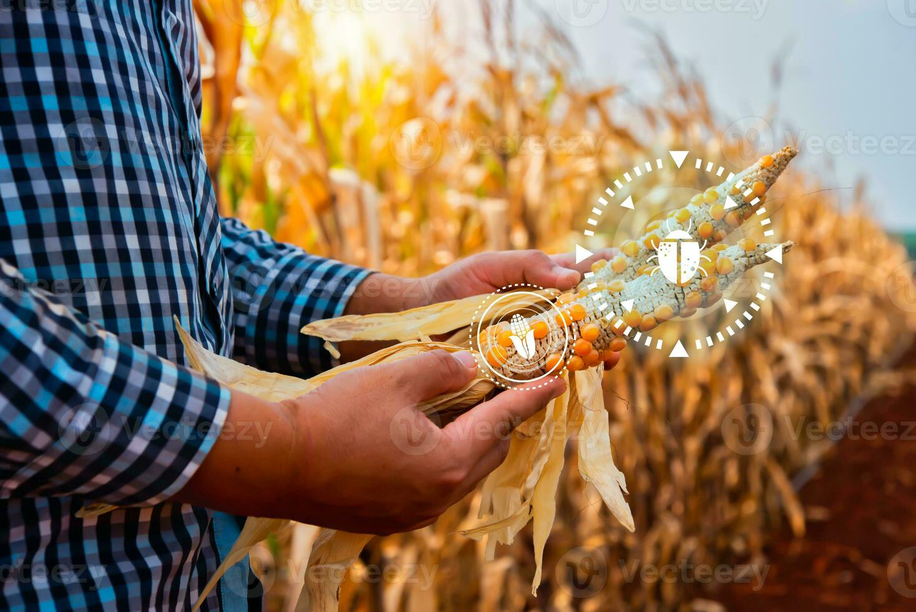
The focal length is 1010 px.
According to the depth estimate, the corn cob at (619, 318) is 58.3 cm from the camera.
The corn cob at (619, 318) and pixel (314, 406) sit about 19.3 cm from each other.
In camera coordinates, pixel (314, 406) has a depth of 49.1 cm.
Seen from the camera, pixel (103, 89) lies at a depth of 51.7 cm.
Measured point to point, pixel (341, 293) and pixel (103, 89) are 22.7 cm apart.
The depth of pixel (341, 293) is 69.2 cm.
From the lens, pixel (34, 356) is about 43.2 cm away.
